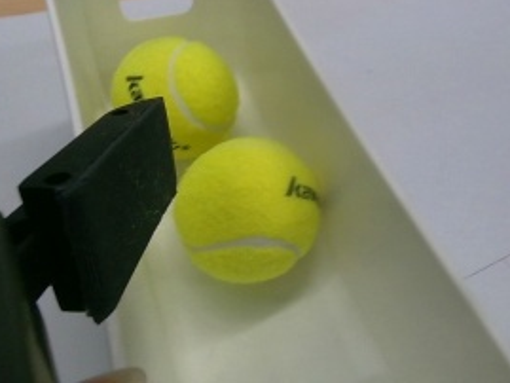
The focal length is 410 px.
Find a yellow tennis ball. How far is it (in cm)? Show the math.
Pixel: (245, 213)
Edges: (195, 263), (298, 160)
Span in the image = sqrt((298 - 195)^2 + (263 - 160)^2) = 146 px
Actual span: about 6.4 cm
Depth = focal length * actual span / span in the image = 410 * 6.4 / 146 = 18.0 cm
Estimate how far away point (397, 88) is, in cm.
29.9
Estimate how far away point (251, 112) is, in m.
0.246
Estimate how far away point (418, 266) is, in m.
0.141
